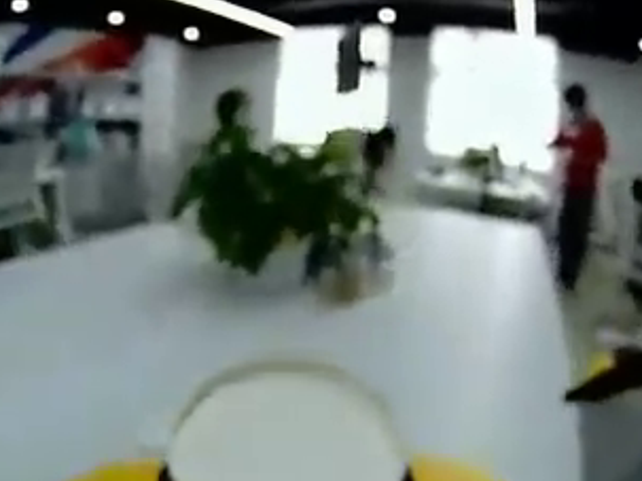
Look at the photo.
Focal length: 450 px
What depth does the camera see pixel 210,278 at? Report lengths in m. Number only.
0.920
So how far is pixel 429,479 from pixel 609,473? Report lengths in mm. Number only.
446
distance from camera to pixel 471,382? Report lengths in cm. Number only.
58.5
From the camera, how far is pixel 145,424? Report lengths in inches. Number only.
17.3
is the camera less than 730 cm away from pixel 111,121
Yes.
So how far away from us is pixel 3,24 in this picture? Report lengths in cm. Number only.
370.7
